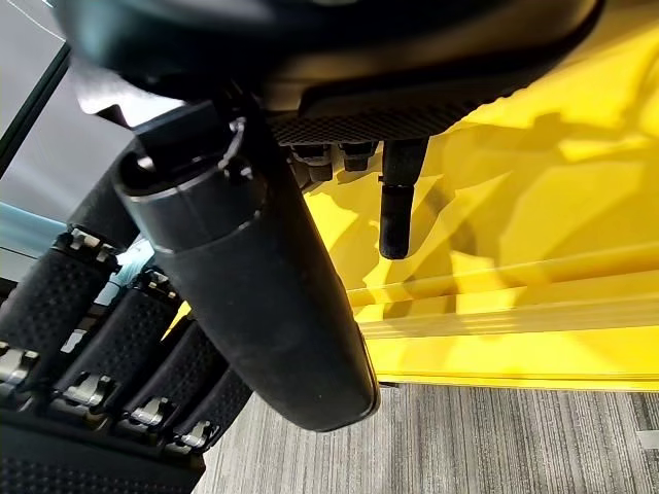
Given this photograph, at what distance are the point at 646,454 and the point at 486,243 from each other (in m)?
0.615

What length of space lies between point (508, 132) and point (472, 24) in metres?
0.139

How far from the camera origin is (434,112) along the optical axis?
0.063 m

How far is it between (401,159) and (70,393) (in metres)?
0.134

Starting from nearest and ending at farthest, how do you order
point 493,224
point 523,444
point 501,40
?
point 501,40, point 493,224, point 523,444

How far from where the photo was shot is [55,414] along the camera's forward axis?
83 millimetres

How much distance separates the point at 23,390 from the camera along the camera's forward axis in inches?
3.16

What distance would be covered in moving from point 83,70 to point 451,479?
2.615ft

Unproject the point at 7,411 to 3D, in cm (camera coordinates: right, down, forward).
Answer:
(-8.2, 4.0, 7.8)

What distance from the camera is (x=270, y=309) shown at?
0.188 feet

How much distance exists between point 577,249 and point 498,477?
2.141 ft

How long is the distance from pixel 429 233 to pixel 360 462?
775 mm

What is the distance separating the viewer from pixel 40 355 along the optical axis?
3.16 inches

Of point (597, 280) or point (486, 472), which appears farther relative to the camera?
point (486, 472)

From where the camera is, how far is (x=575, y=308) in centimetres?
11.7

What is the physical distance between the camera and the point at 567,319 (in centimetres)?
12.8

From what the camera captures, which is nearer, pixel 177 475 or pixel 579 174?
pixel 177 475

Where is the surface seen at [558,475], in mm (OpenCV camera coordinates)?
(393, 375, 523)

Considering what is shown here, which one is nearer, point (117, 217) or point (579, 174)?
point (117, 217)

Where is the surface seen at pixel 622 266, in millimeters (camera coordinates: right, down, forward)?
(104, 4, 109)

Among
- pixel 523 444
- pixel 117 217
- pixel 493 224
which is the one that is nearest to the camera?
pixel 117 217

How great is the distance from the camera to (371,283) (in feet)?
0.576

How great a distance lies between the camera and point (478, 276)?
5.35 inches
